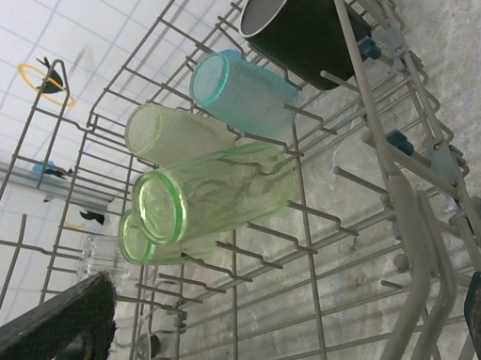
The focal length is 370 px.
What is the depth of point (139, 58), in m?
0.599
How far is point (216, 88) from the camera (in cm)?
34.5
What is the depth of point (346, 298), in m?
0.317
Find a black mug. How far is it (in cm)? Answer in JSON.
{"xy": [301, 23], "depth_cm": 30.0}
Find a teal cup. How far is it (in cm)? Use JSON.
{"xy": [245, 93], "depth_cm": 35.9}
